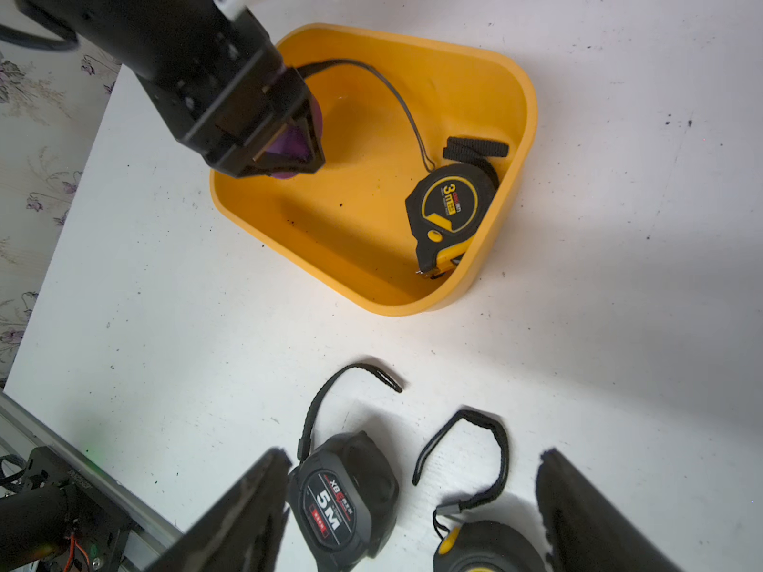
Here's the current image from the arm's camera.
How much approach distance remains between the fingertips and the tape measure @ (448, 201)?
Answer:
about 15 cm
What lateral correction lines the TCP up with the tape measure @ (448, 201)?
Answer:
right: 3 cm
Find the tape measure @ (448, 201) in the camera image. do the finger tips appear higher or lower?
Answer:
lower
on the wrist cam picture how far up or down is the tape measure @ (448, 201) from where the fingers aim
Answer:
up: 4 cm
